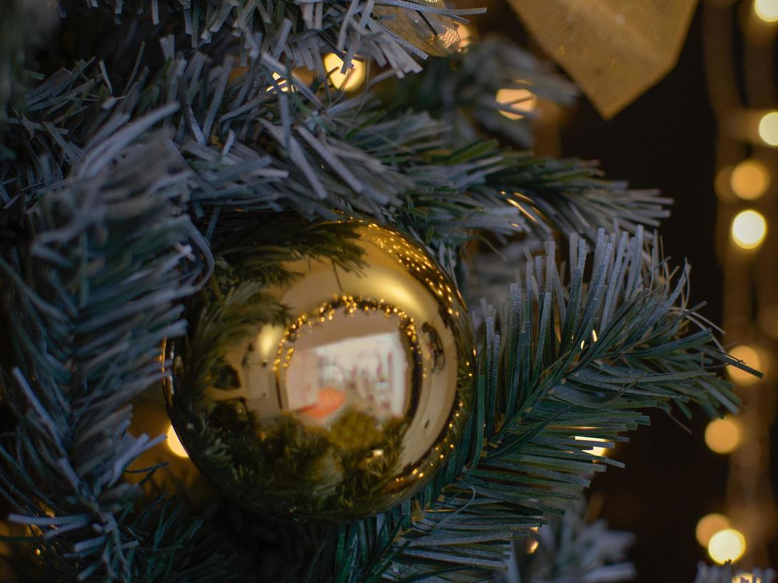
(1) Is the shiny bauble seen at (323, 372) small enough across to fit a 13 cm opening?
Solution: Yes
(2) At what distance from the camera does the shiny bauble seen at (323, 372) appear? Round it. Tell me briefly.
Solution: The estimated depth of the shiny bauble seen at (323, 372) from the camera is 9 in.
